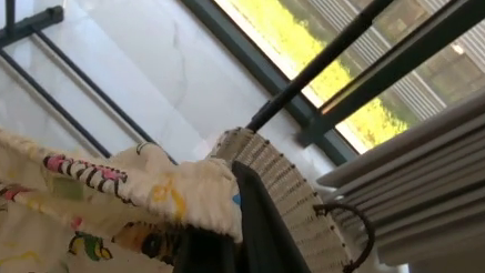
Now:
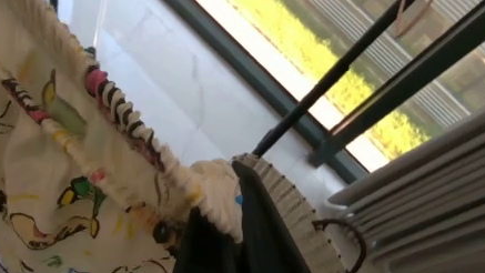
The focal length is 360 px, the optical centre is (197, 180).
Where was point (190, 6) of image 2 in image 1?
out of view
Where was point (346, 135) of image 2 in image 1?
[334, 116]
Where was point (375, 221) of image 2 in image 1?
[367, 203]
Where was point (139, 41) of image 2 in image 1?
[113, 4]
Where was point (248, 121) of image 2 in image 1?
[233, 96]
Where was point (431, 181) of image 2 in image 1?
[428, 162]
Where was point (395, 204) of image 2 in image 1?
[388, 187]
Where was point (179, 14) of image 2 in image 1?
out of view
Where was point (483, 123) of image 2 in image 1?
out of view
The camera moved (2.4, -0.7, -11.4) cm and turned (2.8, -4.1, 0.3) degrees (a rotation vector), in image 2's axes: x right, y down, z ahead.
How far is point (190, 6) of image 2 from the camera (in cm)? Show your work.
Match in image 1: out of view, so can't triangulate
Estimated depth ~ 150.5 cm
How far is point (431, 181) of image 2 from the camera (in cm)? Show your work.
Match in image 1: (428, 162)
Lens distortion: small
Corrected for the turn = (428, 162) rotated by (-2.8, 4.1, -0.3) degrees = (466, 178)
Shift in x = 466 - 431 = 35 px
Pixels from centre = 466 - 197 = 269 px
Depth = (focal length * move right - pixels from centre * move ahead) / shift = (360 * 2.4 - 269 * (-11.4)) / 35 = (864 - (-3066.6)) / 35 = 3930.6 / 35 = 112.3 cm
